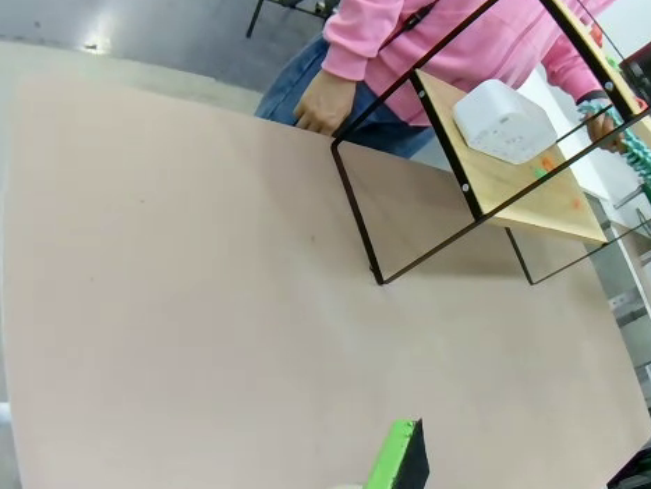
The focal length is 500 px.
what depth is the table at (180, 296) at
Answer: 19.5 inches
What is the depth value of the surface at (20, 360)?
Answer: 12.7 inches
How far from the camera would you say the surface at (123, 379) is?
Answer: 15.3 inches
For my depth test, please say which of the surface at (96, 241) and the surface at (14, 315) is the farther object.
Answer: the surface at (96, 241)
The surface at (133, 433) and the surface at (105, 268): which one is nearer to the camera?
Answer: the surface at (133, 433)
How far back from the lens is the surface at (6, 244)?
Answer: 14.3 inches
